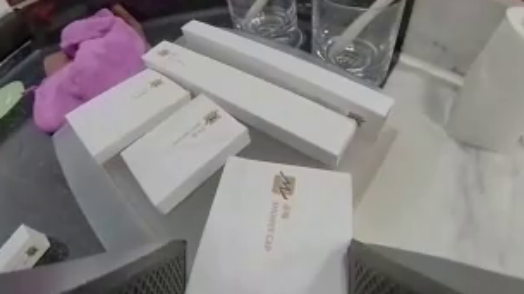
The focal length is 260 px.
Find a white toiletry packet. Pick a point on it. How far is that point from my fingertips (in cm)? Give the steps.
Where the fingertips would meet: pixel (252, 232), depth: about 10.7 cm
White toiletry packet: pixel (179, 155), depth: about 15.4 cm
Forward = object depth - fingertip depth = 15.4 - 10.7 = 4.7 cm
Right of the fingertips: about -4.8 cm
Down from the fingertips: about -2.5 cm
Distance = sqrt(forward^2 + right^2 + down^2) = sqrt(4.7^2 + (-4.8)^2 + (-2.5)^2) = 7.2 cm
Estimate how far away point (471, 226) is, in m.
0.151
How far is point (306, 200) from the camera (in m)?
0.115
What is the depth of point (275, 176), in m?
0.121
